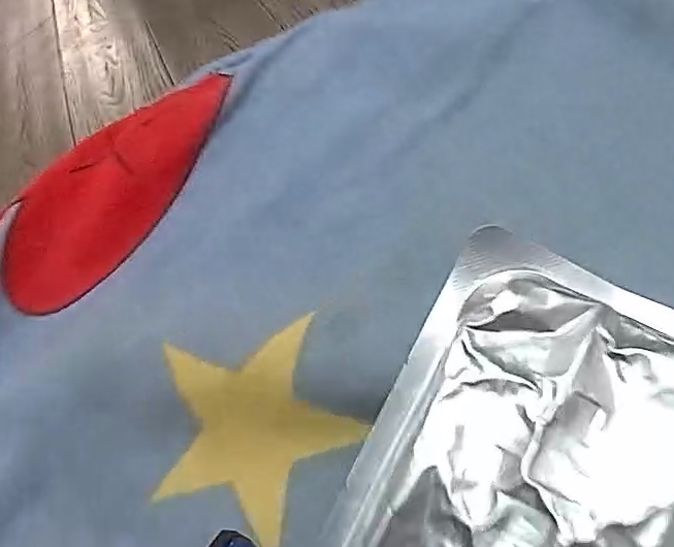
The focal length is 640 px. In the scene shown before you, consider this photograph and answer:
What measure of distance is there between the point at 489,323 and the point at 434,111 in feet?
0.230

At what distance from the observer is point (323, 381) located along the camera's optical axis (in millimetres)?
130

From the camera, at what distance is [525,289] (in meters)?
0.120

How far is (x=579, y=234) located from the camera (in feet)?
0.437

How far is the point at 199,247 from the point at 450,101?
75 millimetres

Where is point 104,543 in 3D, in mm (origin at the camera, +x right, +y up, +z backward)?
(-57, -57, -130)

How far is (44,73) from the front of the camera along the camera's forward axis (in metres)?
0.739

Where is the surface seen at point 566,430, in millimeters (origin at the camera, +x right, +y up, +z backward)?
(40, -28, -104)

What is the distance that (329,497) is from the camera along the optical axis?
122 millimetres

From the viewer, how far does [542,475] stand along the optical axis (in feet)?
0.334

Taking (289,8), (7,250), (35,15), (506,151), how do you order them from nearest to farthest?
(506,151)
(7,250)
(289,8)
(35,15)

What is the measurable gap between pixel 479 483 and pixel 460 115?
97 mm

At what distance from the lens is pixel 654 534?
9.5 centimetres

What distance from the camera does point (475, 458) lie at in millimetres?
107

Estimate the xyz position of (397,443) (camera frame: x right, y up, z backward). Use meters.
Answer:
(0.011, -0.032, -0.116)

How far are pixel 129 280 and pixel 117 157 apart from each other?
0.041 meters

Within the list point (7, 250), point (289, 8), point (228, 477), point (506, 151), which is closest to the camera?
point (228, 477)

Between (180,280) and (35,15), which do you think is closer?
(180,280)

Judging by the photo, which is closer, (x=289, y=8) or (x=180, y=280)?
(x=180, y=280)

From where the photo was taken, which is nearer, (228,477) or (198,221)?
(228,477)

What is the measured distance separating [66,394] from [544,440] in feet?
0.375

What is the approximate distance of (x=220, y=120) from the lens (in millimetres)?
181
